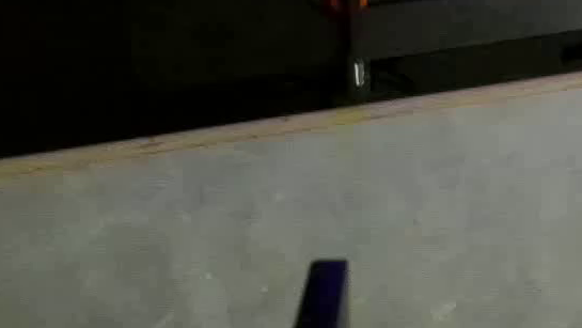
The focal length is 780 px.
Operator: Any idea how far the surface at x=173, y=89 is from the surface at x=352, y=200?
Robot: Around 169 millimeters, point to point.
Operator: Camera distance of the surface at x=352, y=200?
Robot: 630 millimeters from the camera.
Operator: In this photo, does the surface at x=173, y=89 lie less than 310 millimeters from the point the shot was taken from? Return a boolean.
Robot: False
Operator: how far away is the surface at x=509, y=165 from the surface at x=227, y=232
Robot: Roughly 234 millimeters in a straight line.
